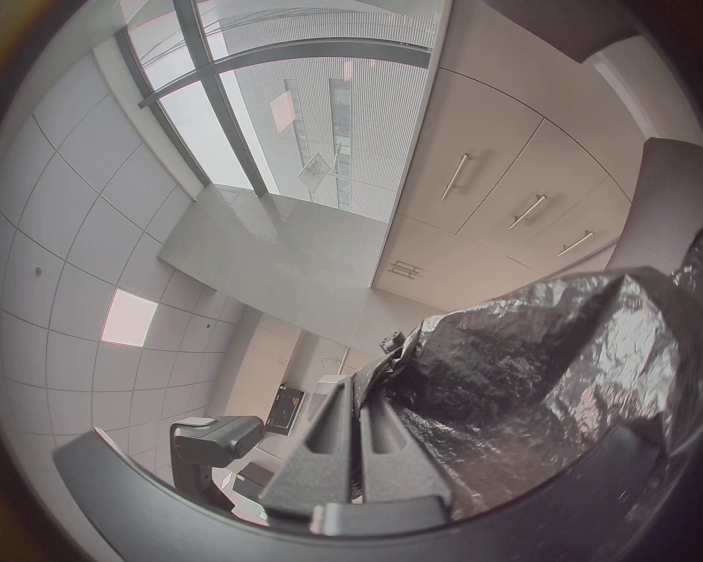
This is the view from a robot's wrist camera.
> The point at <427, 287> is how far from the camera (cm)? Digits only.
106.4
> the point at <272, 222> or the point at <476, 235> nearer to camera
point at <476, 235>
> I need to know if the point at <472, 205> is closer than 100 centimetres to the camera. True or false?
True.
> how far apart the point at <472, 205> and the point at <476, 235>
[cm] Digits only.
13.7
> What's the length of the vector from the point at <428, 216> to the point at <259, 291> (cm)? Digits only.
116.2
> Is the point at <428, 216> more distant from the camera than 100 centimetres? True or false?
False.
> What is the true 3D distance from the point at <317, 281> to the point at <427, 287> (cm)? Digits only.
72.7
